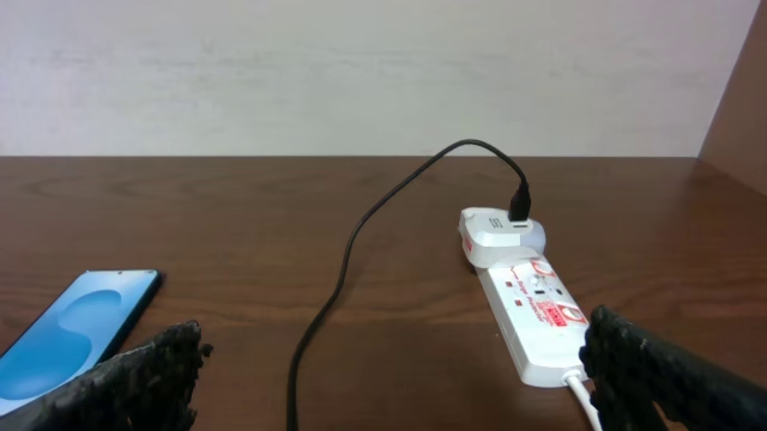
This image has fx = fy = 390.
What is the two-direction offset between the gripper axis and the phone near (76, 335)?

left 23.1 cm; down 13.4 cm

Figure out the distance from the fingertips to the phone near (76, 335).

30.8 cm

